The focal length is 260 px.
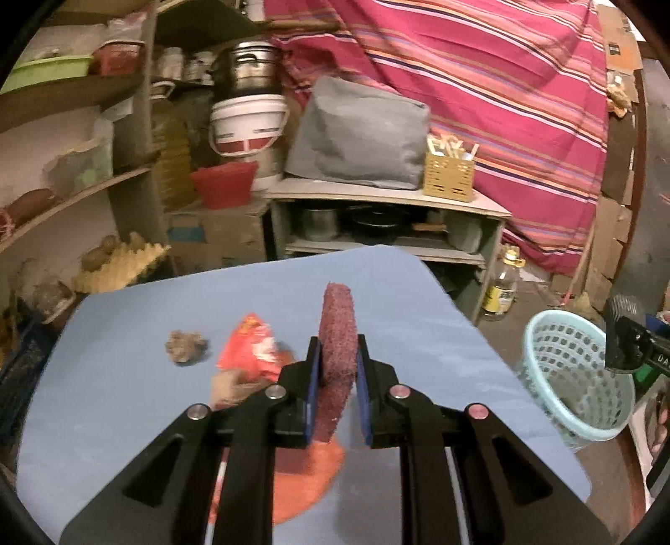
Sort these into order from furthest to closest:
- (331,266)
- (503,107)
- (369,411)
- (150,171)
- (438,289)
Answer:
(503,107), (150,171), (331,266), (438,289), (369,411)

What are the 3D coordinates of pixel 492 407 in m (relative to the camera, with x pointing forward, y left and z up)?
(0.217, -0.171, -0.144)

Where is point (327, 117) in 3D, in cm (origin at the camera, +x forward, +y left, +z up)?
(70.3, 2.5, 49.8)

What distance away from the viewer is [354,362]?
104mm

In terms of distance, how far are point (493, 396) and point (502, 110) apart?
114.8 cm

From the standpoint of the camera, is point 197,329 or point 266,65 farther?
point 266,65

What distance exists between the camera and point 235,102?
708 millimetres

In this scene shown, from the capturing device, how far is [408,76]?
77.8cm

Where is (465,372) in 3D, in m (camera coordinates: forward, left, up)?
(0.264, -0.154, -0.114)

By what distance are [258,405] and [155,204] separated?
2.680 ft

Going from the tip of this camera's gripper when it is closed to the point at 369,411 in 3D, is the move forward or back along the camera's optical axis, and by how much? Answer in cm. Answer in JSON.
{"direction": "back", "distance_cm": 6.0}

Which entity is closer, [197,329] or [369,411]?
[369,411]

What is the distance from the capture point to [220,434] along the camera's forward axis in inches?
2.39

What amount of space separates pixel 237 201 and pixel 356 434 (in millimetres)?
722

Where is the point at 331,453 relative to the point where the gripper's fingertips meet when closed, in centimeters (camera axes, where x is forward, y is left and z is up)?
(5.9, 0.3, -12.2)

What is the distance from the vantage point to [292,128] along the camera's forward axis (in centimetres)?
90.7

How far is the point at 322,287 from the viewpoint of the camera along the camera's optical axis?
41.7 centimetres

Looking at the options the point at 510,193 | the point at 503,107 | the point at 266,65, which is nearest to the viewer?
the point at 266,65

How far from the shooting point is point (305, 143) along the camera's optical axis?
840 mm

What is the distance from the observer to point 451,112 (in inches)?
31.96

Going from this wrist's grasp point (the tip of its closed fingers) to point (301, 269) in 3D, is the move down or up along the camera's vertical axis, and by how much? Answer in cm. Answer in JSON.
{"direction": "up", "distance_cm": 4.5}

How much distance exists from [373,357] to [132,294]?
45.1 centimetres

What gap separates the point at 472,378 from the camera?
255mm

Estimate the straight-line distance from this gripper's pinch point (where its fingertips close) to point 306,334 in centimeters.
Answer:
20.6

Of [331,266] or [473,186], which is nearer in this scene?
[331,266]

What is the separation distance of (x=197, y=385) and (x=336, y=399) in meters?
0.226

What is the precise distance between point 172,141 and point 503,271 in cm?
142.9
